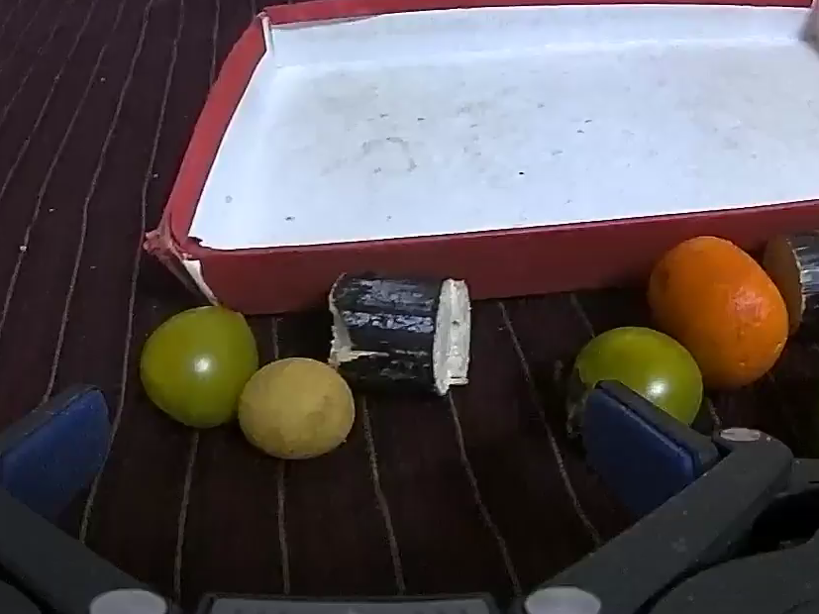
Prompt: Please say which way the green fruit @ [197, 359] must be moved horizontally for it to be centred in this photo.
Response: Right

Prompt: From this view, does the green fruit @ [197, 359] appear wider than 2.1 inches?
Response: Nope

